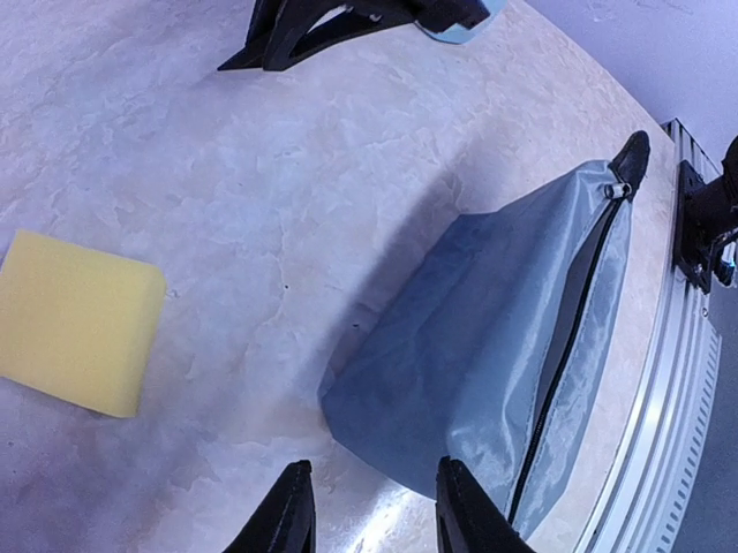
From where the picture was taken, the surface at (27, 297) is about 0.140 m away.
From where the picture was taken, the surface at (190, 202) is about 0.212 m away.
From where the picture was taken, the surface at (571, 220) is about 0.170 m away.
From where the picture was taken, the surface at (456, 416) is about 0.129 m away.
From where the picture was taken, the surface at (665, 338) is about 0.301 m away.
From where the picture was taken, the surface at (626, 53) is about 0.468 m away.
